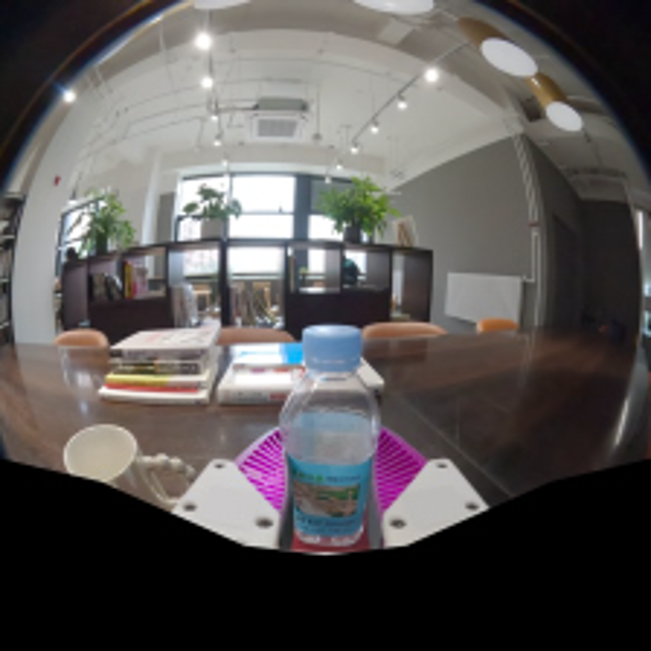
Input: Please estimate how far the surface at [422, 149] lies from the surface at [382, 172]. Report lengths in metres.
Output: Around 1.54 m.
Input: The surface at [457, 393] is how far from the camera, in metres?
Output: Around 0.42 m.
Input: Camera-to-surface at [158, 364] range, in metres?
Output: Around 0.39 m.
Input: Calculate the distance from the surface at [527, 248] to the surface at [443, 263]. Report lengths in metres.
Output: Around 1.69 m.
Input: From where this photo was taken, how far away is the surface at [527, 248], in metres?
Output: Around 2.26 m.
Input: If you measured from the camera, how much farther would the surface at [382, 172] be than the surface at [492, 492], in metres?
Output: Around 5.17 m.
